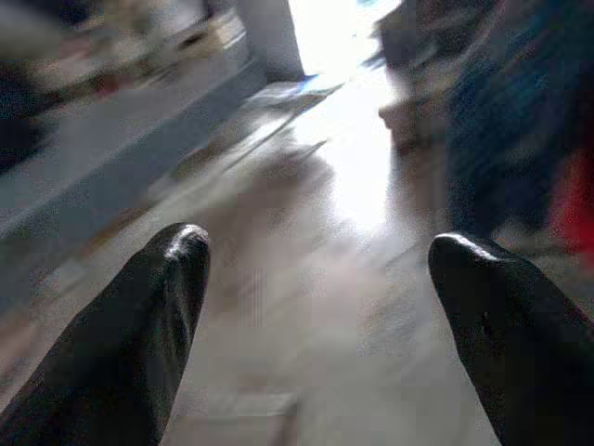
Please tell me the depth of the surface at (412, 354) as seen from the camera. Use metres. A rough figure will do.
~0.86 m
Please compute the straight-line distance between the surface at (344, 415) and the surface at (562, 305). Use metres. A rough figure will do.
~0.84 m
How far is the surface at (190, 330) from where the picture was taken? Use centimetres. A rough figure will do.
~9 cm
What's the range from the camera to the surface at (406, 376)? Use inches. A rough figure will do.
~32 in
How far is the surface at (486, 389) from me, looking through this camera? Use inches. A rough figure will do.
~3 in
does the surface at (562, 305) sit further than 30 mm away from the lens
yes
